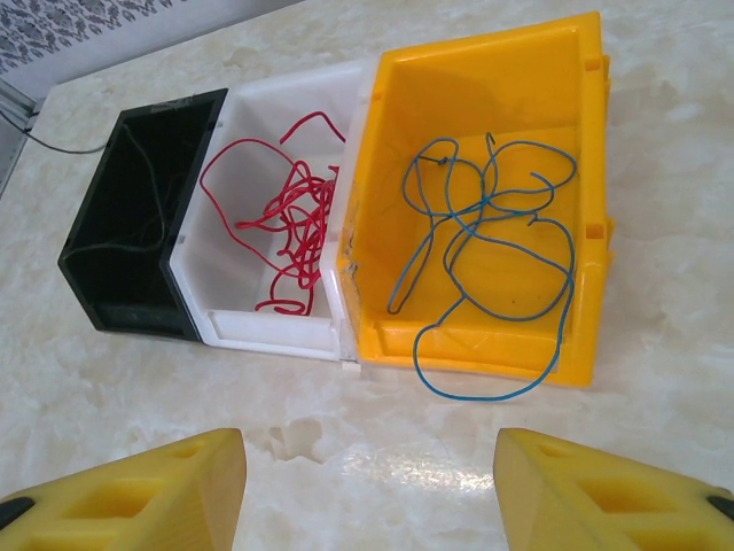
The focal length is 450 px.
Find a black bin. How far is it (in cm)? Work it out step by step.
Position in the image: (99, 287)
Edges: (126, 332), (150, 106)
Apparent size = √((150 - 126)² + (332 - 106)²) = 227 px
True size ≈ 18.1 cm
Depth = focal length · true size / apparent size = 450 · 18.1 / 227 = 35.9 cm
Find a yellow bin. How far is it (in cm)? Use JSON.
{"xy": [483, 344], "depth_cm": 22.3}
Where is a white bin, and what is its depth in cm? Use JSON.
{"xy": [264, 326], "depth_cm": 28.1}
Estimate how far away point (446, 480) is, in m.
0.246
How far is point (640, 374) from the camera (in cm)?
22.7
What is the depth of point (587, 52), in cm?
21.7
